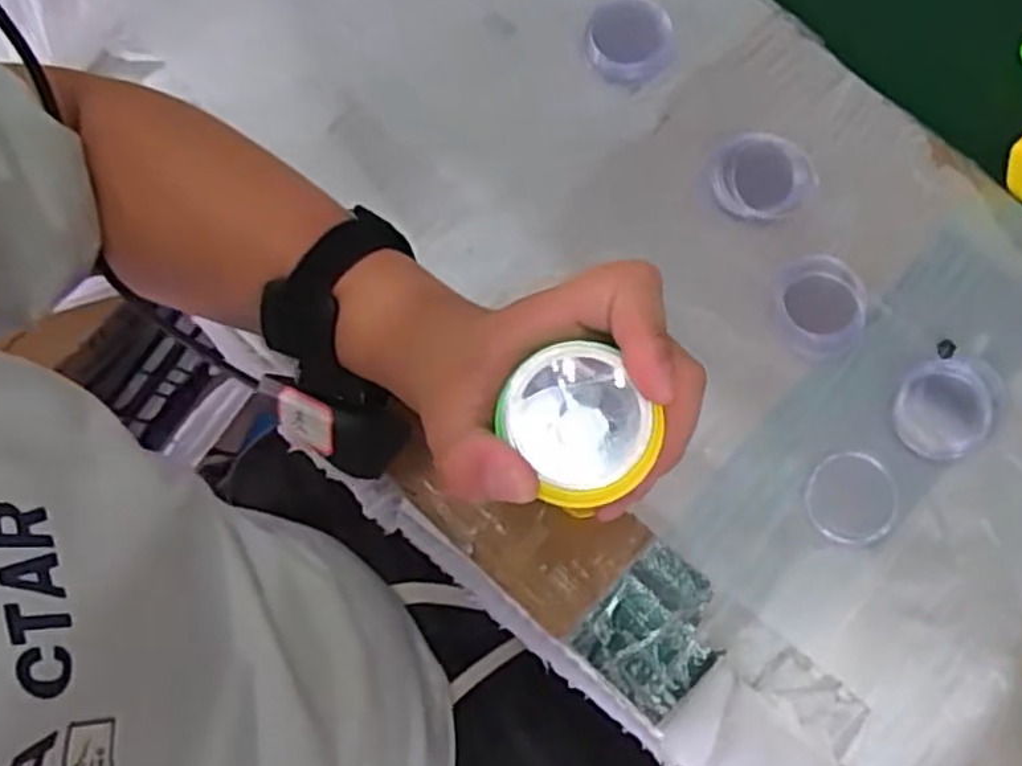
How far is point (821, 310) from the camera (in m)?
0.410
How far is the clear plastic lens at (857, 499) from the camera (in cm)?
40.2
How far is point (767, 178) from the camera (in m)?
0.422
